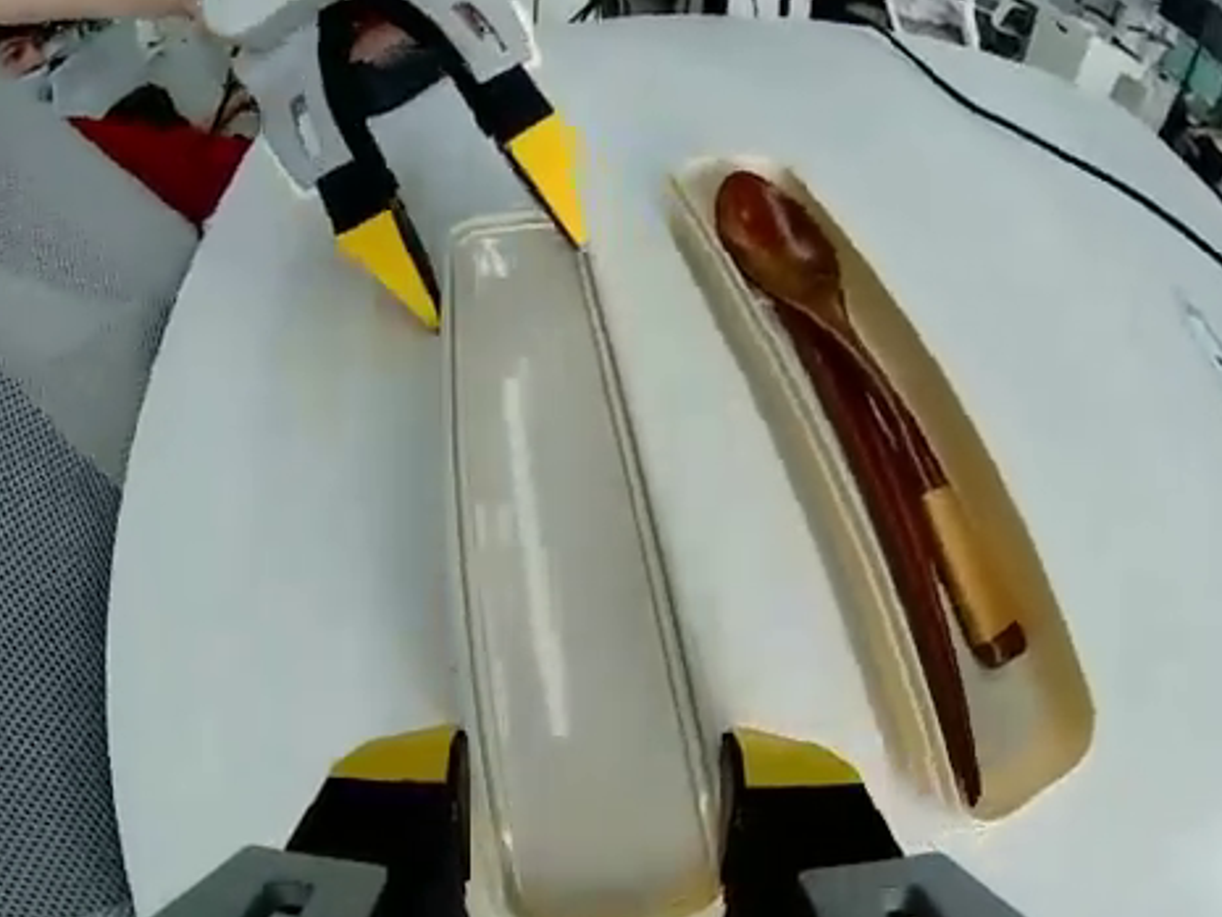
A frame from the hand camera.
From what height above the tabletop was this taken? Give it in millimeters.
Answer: about 137 millimetres
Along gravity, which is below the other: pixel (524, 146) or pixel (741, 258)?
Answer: pixel (741, 258)
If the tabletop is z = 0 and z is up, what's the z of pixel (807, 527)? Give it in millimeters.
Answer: about 0 millimetres
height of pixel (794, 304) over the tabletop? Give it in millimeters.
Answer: about 17 millimetres
